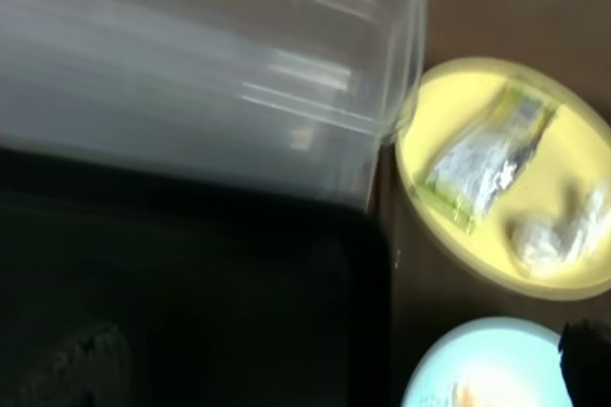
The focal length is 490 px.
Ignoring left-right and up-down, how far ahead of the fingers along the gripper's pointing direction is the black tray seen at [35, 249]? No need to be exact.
13 cm or so.

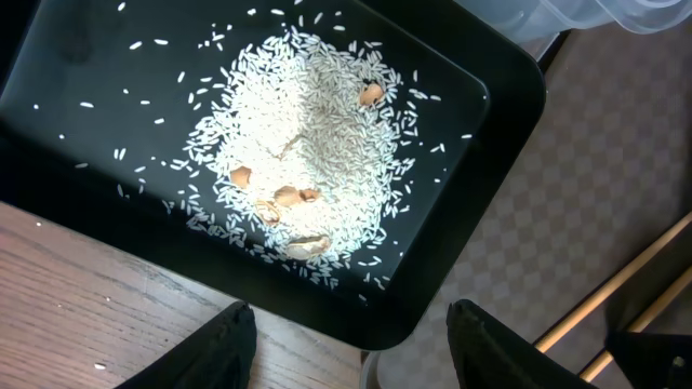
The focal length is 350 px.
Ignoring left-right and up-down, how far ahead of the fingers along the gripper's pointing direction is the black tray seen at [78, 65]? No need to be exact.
13 cm or so.

